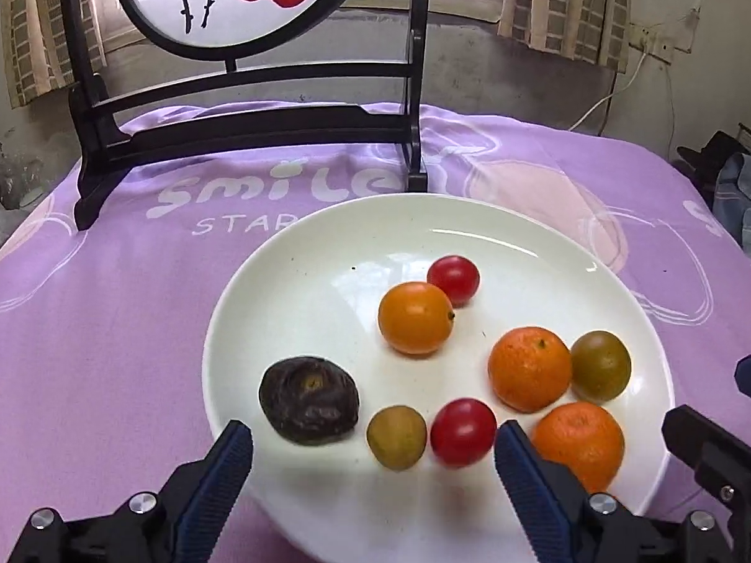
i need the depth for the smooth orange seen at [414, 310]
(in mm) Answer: 187 mm
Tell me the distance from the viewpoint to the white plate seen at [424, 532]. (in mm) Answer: 147 mm
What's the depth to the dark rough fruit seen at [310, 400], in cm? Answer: 16.3 cm
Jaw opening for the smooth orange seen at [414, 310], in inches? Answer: 1.5 in
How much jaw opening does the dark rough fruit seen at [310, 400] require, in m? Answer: 0.045 m
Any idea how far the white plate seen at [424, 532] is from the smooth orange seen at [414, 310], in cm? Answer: 10.4 cm
